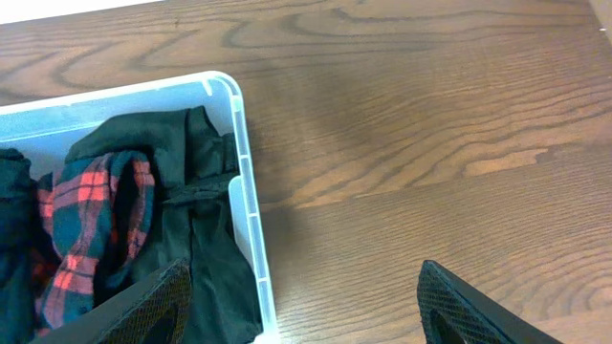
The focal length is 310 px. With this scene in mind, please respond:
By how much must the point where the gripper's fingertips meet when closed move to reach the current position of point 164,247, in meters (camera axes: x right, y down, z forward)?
(-0.132, 0.039, 0.201)

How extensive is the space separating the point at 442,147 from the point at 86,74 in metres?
0.508

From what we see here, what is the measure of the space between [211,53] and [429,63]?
1.042 feet

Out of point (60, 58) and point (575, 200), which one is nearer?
point (575, 200)

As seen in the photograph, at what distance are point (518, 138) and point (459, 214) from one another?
14.1 centimetres

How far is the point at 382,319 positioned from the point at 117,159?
330 mm

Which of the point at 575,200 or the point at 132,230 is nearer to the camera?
the point at 132,230

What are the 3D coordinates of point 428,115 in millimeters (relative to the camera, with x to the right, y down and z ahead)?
(173, -77, 427)

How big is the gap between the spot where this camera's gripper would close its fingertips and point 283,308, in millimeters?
294

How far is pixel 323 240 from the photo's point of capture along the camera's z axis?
38.1 centimetres

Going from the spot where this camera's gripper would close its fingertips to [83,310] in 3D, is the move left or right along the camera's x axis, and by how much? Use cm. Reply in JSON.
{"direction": "left", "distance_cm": 17.3}

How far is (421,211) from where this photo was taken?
0.391 meters

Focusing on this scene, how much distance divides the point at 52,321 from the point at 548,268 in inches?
20.29

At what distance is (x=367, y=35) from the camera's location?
46.1cm

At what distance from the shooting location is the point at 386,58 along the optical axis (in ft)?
1.477

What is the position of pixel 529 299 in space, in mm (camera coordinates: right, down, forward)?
(268, 153, 364)

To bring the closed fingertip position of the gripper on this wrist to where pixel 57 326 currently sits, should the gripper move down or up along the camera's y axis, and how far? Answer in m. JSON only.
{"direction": "down", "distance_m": 0.089}

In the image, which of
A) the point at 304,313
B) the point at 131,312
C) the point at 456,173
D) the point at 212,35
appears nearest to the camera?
the point at 131,312

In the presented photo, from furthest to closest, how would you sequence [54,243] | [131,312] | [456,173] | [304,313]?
1. [456,173]
2. [304,313]
3. [54,243]
4. [131,312]

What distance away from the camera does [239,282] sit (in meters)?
0.273

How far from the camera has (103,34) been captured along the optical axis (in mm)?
457

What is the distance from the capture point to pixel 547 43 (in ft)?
1.507

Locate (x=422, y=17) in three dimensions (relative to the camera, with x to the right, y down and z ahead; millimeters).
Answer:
(181, -233, 470)

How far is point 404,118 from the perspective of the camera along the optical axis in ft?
1.395

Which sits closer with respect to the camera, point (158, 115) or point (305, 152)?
point (158, 115)

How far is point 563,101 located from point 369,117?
0.911 ft

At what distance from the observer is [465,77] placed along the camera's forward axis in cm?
44.3
